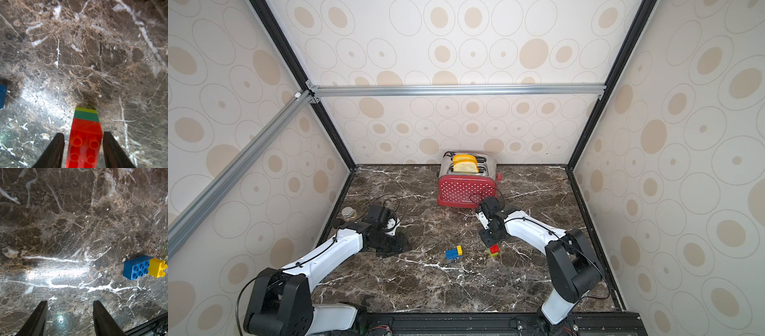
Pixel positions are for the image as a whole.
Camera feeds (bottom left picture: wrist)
- Based on this photo, what's the distance between the blue brick seen at [136, 268] and the yellow brick seen at [156, 269]? Report lengths in inches. No need to be exact. Spell it out.
- two inches
- Checking: how far is the yellow brick seen at [156, 269] from my camera right now? Report lengths in inches. No need to be exact. Spell it out.
- seven inches
